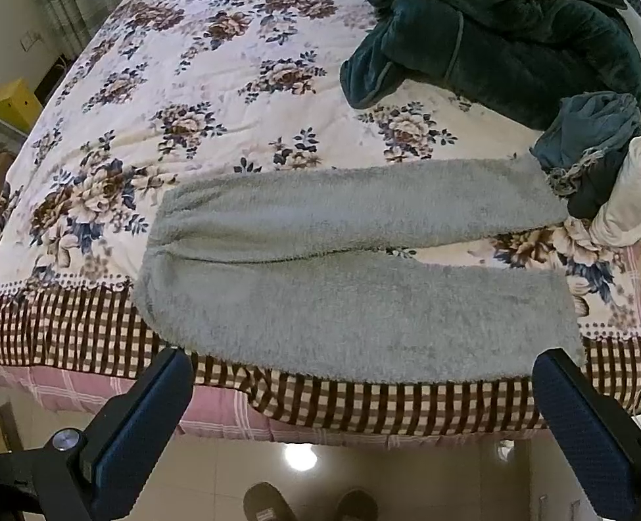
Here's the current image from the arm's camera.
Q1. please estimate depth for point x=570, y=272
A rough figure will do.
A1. About 0.83 meters.

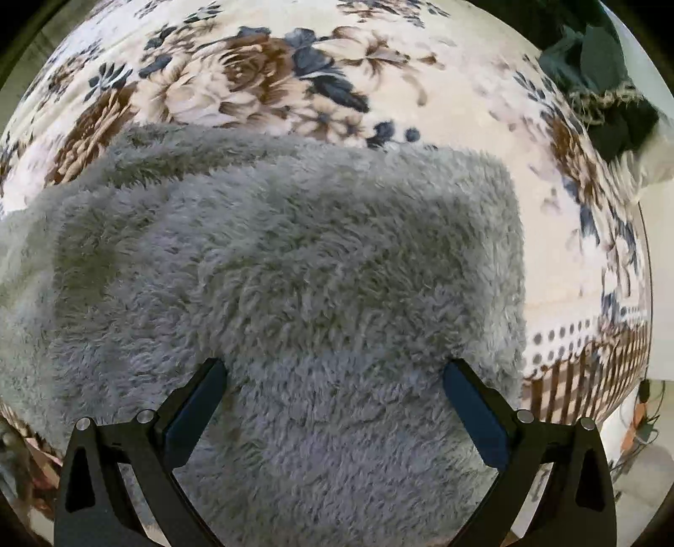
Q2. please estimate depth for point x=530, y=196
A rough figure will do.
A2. About 0.21 meters.

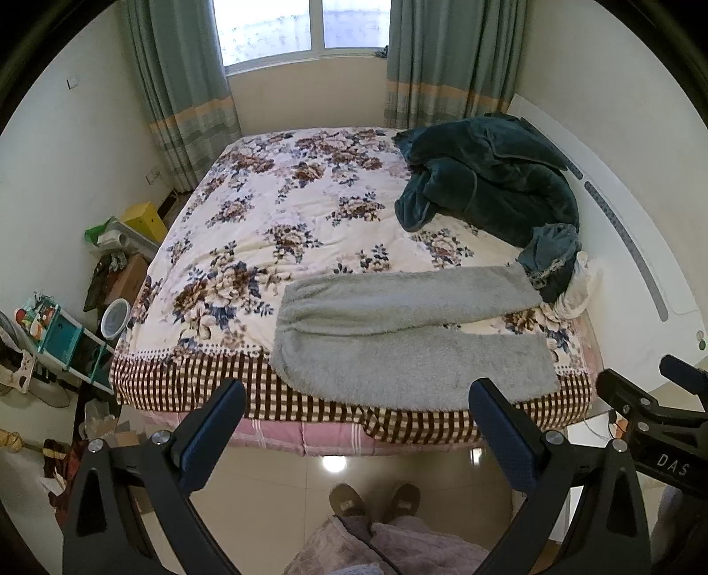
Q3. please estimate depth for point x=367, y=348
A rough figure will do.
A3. About 0.81 meters.

